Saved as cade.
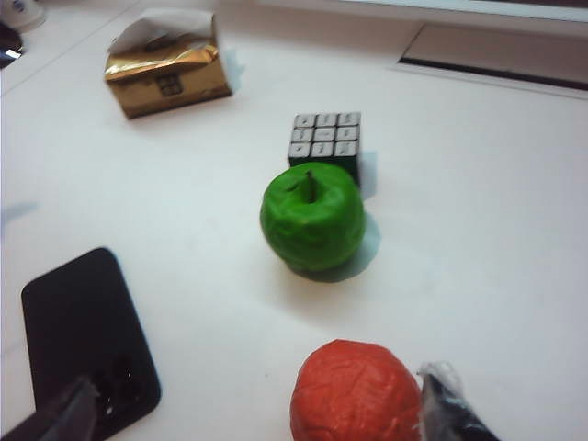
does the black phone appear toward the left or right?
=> Left.
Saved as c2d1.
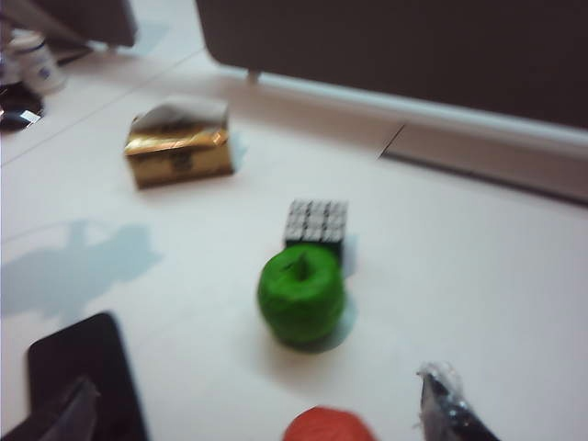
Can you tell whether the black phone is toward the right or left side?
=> Left.
